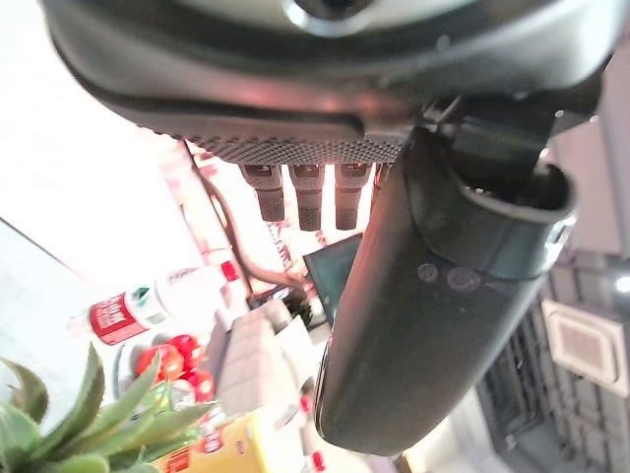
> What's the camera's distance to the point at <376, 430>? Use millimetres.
98 mm
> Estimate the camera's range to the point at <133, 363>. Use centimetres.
46.5 cm
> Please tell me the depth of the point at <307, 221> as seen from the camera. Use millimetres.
172 mm
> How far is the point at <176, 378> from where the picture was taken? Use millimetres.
498 mm
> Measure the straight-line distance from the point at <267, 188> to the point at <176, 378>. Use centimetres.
48.8 cm
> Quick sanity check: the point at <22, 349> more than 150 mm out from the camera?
Yes
